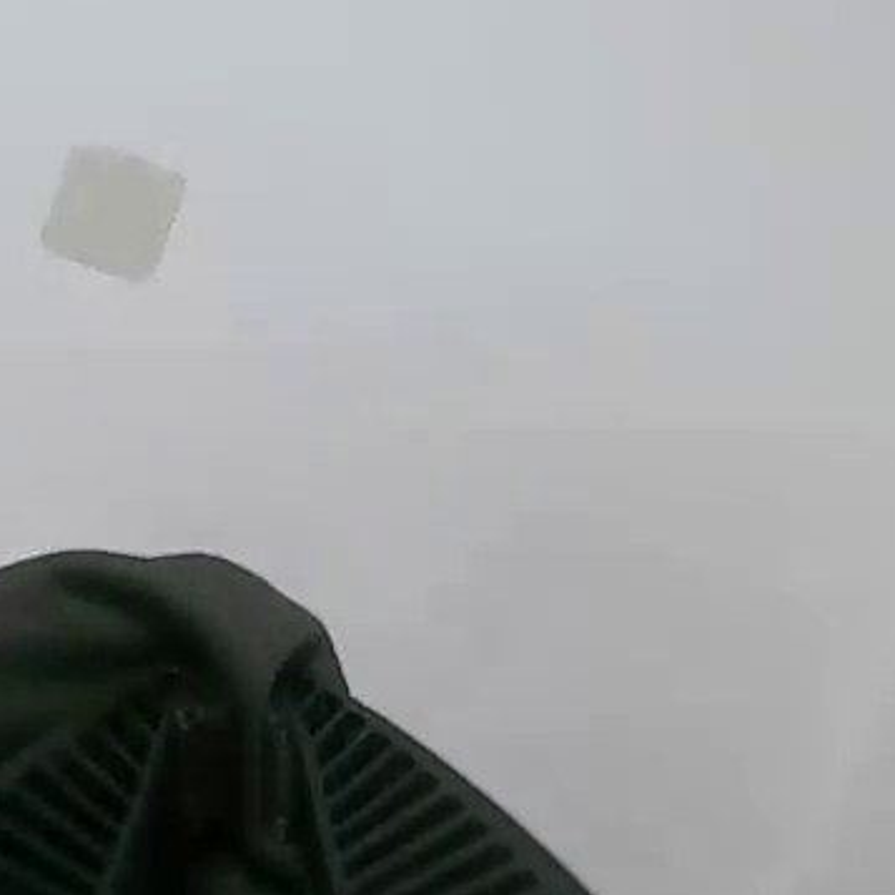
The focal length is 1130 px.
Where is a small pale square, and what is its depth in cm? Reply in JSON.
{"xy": [114, 211], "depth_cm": 54.7}
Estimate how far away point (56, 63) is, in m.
0.52
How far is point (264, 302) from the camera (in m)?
0.57
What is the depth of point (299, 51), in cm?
53.6
